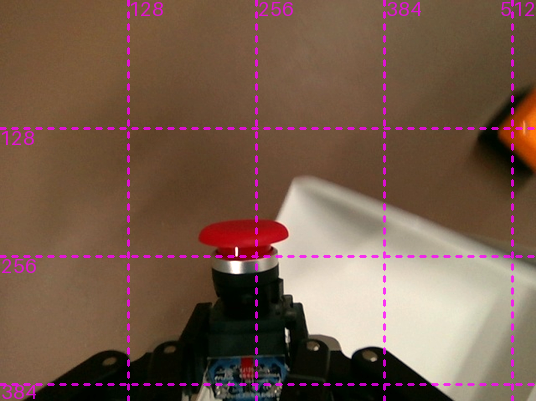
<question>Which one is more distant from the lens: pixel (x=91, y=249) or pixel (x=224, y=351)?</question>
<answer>pixel (x=91, y=249)</answer>
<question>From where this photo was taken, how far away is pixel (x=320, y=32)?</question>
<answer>37.5 centimetres</answer>
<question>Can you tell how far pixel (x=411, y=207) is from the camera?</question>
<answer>39.9 centimetres</answer>
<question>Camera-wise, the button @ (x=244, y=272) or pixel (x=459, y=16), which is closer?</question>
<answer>the button @ (x=244, y=272)</answer>
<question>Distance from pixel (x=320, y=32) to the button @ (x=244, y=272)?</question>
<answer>33.9 centimetres</answer>
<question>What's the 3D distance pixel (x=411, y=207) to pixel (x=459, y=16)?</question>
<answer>23.4 centimetres</answer>
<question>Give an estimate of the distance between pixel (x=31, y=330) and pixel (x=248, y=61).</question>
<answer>41.5 centimetres</answer>
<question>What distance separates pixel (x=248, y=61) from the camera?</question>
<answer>37.4 centimetres</answer>
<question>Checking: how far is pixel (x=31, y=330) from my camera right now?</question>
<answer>39.0 centimetres</answer>
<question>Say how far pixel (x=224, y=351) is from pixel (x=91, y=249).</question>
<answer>31.9 centimetres</answer>
